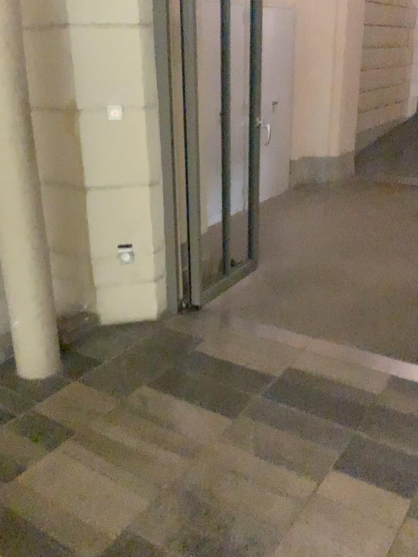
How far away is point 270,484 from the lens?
82.1 inches

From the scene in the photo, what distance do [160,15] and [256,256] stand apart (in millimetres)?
2023

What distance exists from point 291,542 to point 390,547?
31 cm

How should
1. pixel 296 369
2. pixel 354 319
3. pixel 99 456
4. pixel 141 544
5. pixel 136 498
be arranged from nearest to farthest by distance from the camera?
1. pixel 141 544
2. pixel 136 498
3. pixel 99 456
4. pixel 296 369
5. pixel 354 319

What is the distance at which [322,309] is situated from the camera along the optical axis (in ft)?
11.4

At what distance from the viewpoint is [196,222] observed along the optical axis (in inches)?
144

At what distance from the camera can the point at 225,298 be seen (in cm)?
366

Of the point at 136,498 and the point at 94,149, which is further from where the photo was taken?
the point at 94,149

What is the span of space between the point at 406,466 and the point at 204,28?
353cm

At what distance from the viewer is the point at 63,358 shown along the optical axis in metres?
2.93

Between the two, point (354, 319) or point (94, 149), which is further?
point (354, 319)

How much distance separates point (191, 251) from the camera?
3604mm

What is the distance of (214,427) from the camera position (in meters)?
2.40

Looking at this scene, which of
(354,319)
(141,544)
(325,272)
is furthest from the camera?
(325,272)

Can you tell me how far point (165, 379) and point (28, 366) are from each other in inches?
26.1

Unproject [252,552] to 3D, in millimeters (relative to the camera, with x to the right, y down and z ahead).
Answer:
(134, 863, 1800)

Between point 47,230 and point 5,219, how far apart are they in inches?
28.9

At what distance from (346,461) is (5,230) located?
173cm

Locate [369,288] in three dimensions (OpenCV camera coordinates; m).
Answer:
(1.06, 0.06, 3.76)

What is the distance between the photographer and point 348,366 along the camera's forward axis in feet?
9.27

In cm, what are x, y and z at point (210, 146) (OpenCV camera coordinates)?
(1, -92, 391)

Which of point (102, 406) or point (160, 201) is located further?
point (160, 201)

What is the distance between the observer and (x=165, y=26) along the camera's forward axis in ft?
9.42
